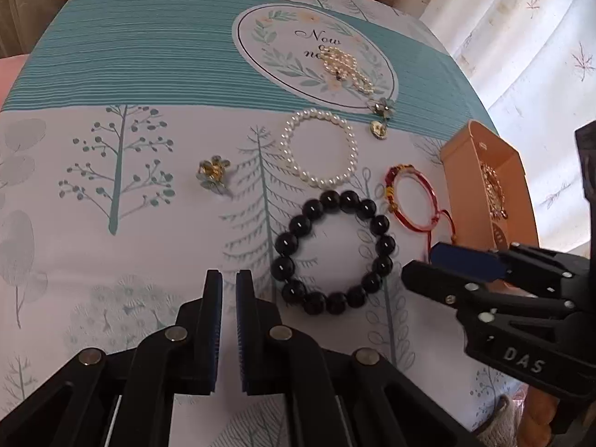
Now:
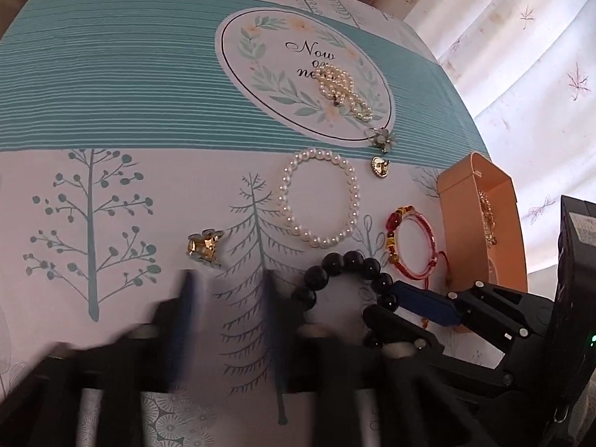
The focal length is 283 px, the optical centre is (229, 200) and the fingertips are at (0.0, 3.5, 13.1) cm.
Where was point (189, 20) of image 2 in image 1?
[210, 13]
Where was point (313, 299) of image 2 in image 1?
[310, 227]
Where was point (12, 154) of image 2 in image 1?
[57, 109]
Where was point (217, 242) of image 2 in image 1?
[223, 170]
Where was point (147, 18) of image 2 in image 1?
[174, 12]
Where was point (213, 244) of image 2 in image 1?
[219, 170]
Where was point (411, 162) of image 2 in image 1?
[413, 130]
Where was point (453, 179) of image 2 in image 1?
[454, 146]
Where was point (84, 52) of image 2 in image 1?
[120, 36]
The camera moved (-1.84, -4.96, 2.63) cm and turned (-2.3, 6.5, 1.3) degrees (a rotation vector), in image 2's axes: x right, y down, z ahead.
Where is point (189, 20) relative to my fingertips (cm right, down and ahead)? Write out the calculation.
Match in image 1: (210, 13)
Lens distortion: too large to triangulate
Depth by eye ≈ 24.2 cm
Right of the camera ≈ -4.1 cm
Down from the camera ≈ -18.3 cm
From the fingertips = (right, down, depth) - fingertips = (-4.1, -18.3, 24.2) - (0.0, 3.5, 13.1) = (-4.1, -21.8, 11.1) cm
Would closing now pinch that exact spot? no
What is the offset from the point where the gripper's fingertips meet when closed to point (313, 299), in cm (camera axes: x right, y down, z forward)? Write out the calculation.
Match in image 1: (310, 227)
Lens distortion: too large to triangulate
Depth by eye ≈ 15.8 cm
Right of the camera ≈ 5.1 cm
Down from the camera ≈ 6.0 cm
From the fingertips = (right, down, depth) - fingertips = (5.1, 6.0, 15.8) - (0.0, 3.5, 13.1) = (5.1, 2.5, 2.7) cm
Would closing now pinch that exact spot? no
